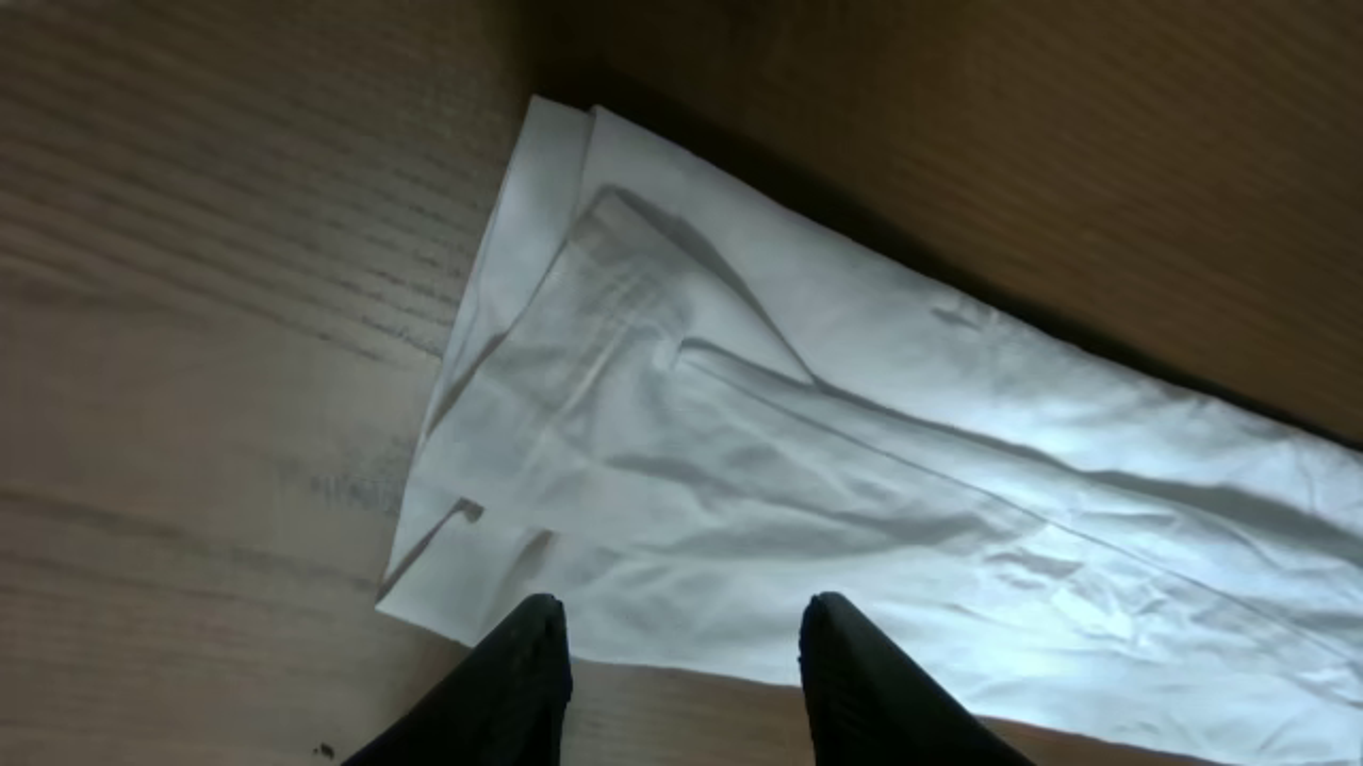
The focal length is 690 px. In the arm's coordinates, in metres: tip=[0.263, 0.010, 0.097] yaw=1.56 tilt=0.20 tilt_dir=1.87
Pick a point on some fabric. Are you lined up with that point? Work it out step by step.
Fabric: at (750, 426)
Going straight down, the gripper lands at: (618, 391)
Error right in the image ≈ 0.034 m
Error up in the image ≈ -0.013 m
Image right, in the arm's axes = (cos(yaw), sin(yaw)) = (cos(1.56), sin(1.56)) = (0.011, 1.000)
Image up, in the arm's axes = (-sin(yaw), cos(yaw)) = (-1.000, 0.011)
Move = error right × image right + error up × image up = 0.034 × (0.011, 1.000) + (-0.013) × (-1.000, 0.011) = (0.013, 0.034) m
Goal = tip + move = (0.263, 0.010) + (0.013, 0.034) = (0.276, 0.044) m
Length of the move = √(0.013² + 0.034²) = 0.036 m
Lined up (within 0.02 m)? 0.036 ≥ 0.02, so no
